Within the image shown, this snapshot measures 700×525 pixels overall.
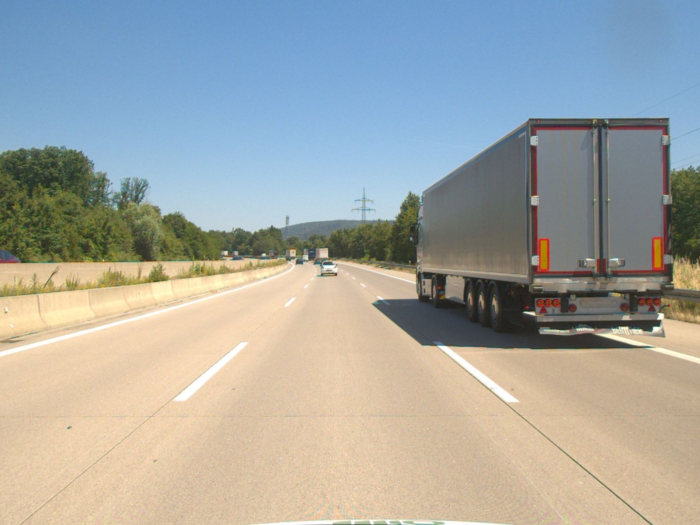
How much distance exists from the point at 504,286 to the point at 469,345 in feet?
9.27

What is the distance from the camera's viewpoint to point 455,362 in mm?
10545

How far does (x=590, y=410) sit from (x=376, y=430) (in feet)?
7.88

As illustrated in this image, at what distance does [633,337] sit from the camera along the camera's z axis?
13.6m

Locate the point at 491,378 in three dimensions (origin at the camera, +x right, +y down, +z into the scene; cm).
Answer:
(182, 142, 907)

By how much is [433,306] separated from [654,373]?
13716 millimetres

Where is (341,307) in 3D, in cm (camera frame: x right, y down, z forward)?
(-27, 140, 2276)

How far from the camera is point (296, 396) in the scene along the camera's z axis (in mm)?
7915

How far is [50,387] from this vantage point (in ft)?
27.9

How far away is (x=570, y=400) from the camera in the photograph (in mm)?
7646

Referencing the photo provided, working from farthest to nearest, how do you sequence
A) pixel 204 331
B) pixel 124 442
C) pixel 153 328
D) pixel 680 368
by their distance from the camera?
pixel 153 328 > pixel 204 331 > pixel 680 368 > pixel 124 442

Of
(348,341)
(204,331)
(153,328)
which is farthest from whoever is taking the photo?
(153,328)

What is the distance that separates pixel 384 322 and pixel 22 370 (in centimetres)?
924

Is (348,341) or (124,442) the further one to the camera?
(348,341)

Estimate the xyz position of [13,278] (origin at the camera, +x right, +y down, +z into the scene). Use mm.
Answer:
(-9817, 456, 20663)

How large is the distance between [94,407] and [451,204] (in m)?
14.6

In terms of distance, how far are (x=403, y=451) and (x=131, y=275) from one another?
2575 centimetres

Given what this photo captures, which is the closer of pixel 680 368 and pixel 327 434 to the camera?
pixel 327 434

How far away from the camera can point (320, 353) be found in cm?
1152

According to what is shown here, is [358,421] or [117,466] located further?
[358,421]

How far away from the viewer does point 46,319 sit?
16952 millimetres

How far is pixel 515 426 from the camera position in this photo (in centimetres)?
646

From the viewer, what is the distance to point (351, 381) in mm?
8847
